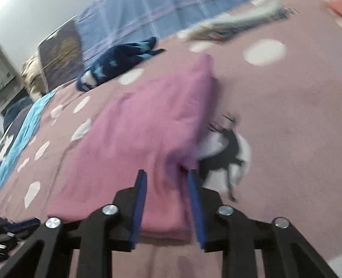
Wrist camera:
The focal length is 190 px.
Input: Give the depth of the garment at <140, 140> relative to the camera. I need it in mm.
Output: ~219 mm
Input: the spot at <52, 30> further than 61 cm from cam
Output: Yes
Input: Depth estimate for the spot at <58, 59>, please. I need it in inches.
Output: ~45.3 in
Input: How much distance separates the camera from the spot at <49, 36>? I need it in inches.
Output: ~44.1 in
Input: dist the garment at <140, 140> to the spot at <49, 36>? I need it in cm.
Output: ~153.8 cm
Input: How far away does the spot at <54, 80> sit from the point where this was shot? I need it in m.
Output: ~1.209 m
